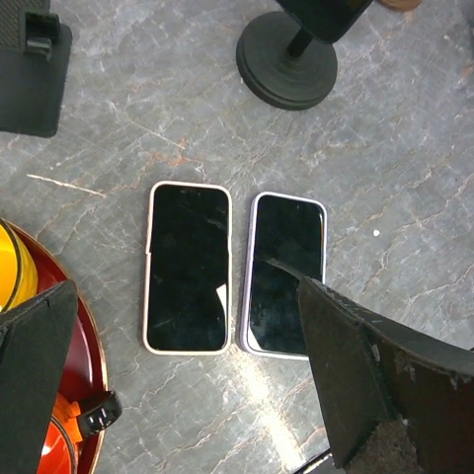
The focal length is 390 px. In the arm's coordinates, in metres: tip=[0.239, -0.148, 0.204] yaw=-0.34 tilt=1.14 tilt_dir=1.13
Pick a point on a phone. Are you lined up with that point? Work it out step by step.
Phone: pixel (189, 237)
Where the gripper would land if lowered straight down: (146, 313)
Gap right in the image ≈ 0.036 m
Gap up in the image ≈ 0.067 m
Image right, in the arm's axes = (cos(yaw), sin(yaw)) = (cos(-0.34), sin(-0.34)) = (0.943, -0.333)
Image up, in the arm's axes = (-sin(yaw), cos(yaw)) = (0.333, 0.943)
Move = gap right × image right + gap up × image up = 0.036 × (0.943, -0.333) + 0.067 × (0.333, 0.943) = (0.056, 0.051) m
New position = tip + move = (0.239, -0.148) + (0.056, 0.051) = (0.295, -0.097) m
Length of the move = √(0.056² + 0.051²) = 0.076 m
Lined up (within 0.02 m)? 0.076 ≥ 0.02, so no
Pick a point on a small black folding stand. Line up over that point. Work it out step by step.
Small black folding stand: pixel (287, 68)
Where the gripper would land if lowered straight down: (146, 313)
Gap right in the image ≈ 0.140 m
Gap up in the image ≈ 0.250 m
Image right, in the arm's axes = (cos(yaw), sin(yaw)) = (cos(-0.34), sin(-0.34)) = (0.943, -0.333)
Image up, in the arm's axes = (-sin(yaw), cos(yaw)) = (0.333, 0.943)
Move = gap right × image right + gap up × image up = 0.140 × (0.943, -0.333) + 0.250 × (0.333, 0.943) = (0.215, 0.189) m
New position = tip + move = (0.239, -0.148) + (0.215, 0.189) = (0.454, 0.041) m
Length of the move = √(0.215² + 0.189²) = 0.286 m
Lined up to begin with (within 0.02 m)? 0.286 ≥ 0.02, so no
